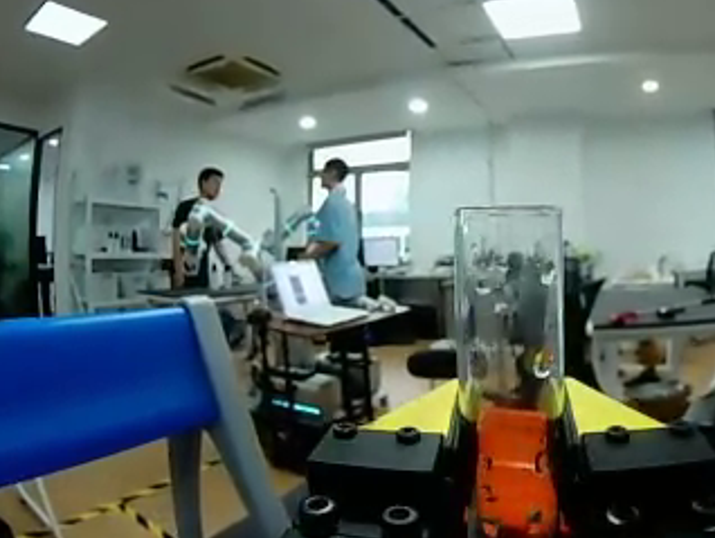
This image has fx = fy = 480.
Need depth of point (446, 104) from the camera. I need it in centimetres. Depth: 464.8 centimetres.
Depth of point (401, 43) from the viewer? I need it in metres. Estimated at 3.438 metres.
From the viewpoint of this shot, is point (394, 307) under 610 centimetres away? Yes.
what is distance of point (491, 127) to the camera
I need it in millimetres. Its depth is about 5151 millimetres.
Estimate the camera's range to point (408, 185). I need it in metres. 5.669 metres, roughly.
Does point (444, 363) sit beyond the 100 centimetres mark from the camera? Yes.
